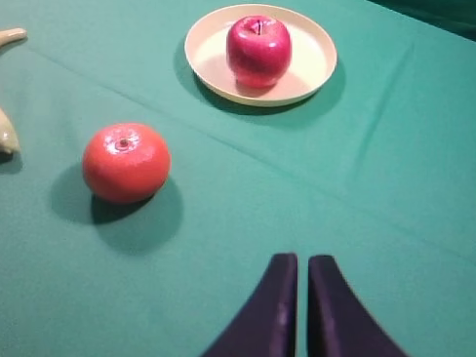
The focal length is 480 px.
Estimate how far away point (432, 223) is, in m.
0.478
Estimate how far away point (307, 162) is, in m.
0.507
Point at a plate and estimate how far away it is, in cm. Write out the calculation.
Pixel: (314, 54)
Edges: (185, 55), (337, 55)
Span in pixels = 337 − 185 = 152 px
Physical span ≈ 18.4 cm
Depth = focal length × physical span ÷ span in pixels = 480 × 18.4 ÷ 152 = 58.1 cm
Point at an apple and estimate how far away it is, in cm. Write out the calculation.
Pixel: (257, 39)
Edges: (258, 15), (258, 87)
Span in pixels = 87 − 15 = 72 px
Physical span ≈ 7.9 cm
Depth = focal length × physical span ÷ span in pixels = 480 × 7.9 ÷ 72 = 52.7 cm
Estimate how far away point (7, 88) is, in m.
0.522
